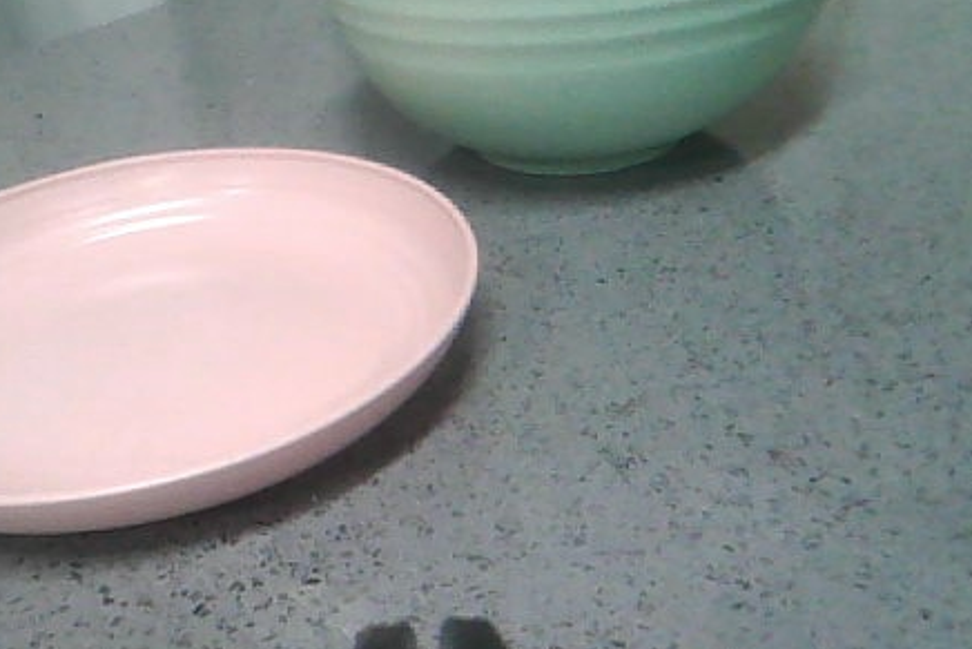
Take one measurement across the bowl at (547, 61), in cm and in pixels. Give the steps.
True size ≈ 14.2 cm
Opposite edges: (362, 62), (785, 62)
Size in the image = 785 - 362 = 423 px
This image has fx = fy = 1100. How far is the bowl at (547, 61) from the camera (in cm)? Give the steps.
Distance = focal length × true size / size in the image = 1100 × 14.2 / 423 = 36.9 cm
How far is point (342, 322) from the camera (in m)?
0.34
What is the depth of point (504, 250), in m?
0.37
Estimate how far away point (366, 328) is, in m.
0.33
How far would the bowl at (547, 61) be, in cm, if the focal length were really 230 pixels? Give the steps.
Distance = focal length × true size / size in the image = 230 × 14.2 / 423 = 7.7 cm
